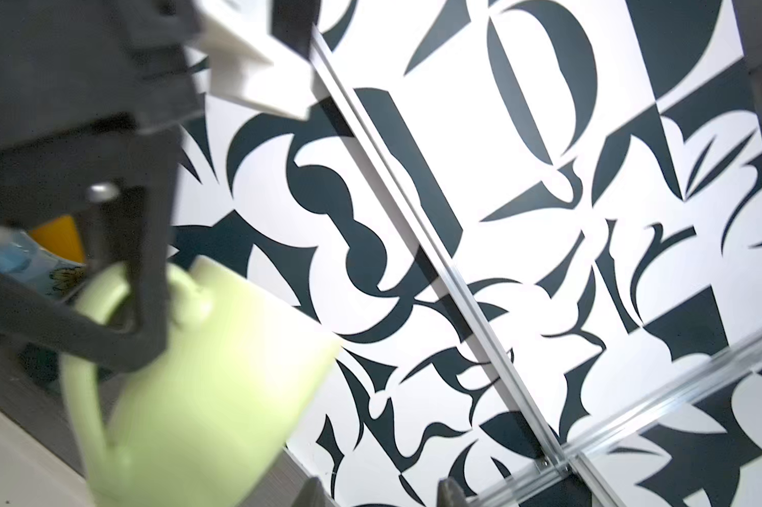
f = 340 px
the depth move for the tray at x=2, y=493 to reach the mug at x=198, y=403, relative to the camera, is closer
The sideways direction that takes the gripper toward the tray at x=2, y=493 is left.
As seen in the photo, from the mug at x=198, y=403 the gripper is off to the right.
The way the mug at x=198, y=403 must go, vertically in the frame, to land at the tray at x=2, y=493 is down.
